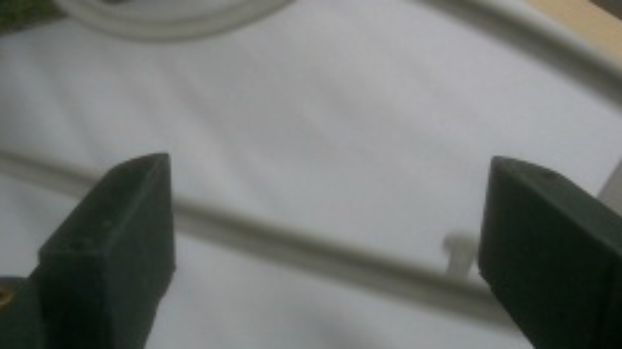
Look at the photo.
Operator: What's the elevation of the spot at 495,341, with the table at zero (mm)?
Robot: Its height is 0mm.
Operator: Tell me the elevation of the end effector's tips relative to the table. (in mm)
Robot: I'd estimate 139mm.
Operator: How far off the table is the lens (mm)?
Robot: It's 227mm up.
